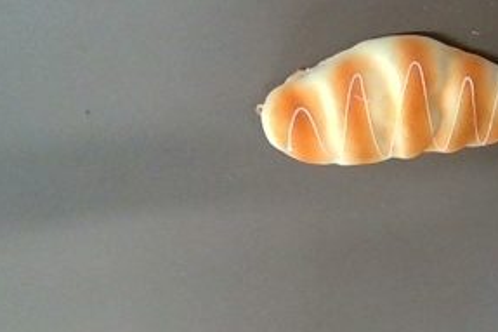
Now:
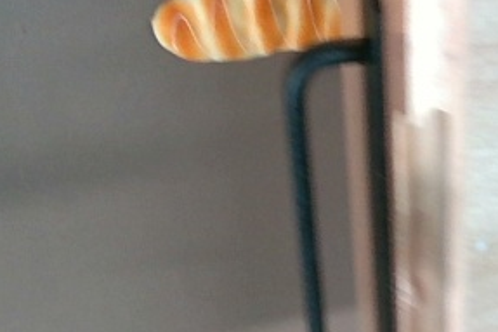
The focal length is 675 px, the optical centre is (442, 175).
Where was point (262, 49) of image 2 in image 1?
[404, 152]
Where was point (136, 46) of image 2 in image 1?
[235, 134]
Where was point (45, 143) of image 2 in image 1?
[105, 253]
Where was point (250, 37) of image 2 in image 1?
[391, 139]
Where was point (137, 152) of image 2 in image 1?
[221, 266]
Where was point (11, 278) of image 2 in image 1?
out of view
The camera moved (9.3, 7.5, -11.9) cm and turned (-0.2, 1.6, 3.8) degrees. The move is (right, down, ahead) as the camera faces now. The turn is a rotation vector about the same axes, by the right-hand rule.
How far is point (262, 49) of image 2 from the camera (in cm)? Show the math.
Match in image 1: (404, 152)
Lens distortion: small
Corrected for the turn = (404, 152) rotated by (0.2, -1.6, -3.8) degrees = (384, 153)
Parallax in x = 384 - 262 = 122 px
Pixels from centre = 384 - 442 = -58 px
Depth = (focal length × move right - pixels from centre × move ahead) / parallax = (675 × 9.3 - (-58) × (-11.9)) / 122 = (6277.5 - 690.2) / 122 = 5587.3 / 122 = 45.8 cm
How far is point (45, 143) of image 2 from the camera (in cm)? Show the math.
Match in image 1: (105, 253)
Lens distortion: small
Corrected for the turn = (105, 253) rotated by (0.2, -1.6, -3.8) degrees = (87, 275)
Parallax in y = 275 - 143 = 132 px
Pixels from centre = 275 - 175 = 100 px
Depth = (focal length × move down - pixels from centre × move ahead) / parallax = (675 × 7.5 - 100 × (-11.9)) / 132 = (5062.5 - (-1190)) / 132 = 6252.5 / 132 = 47.4 cm
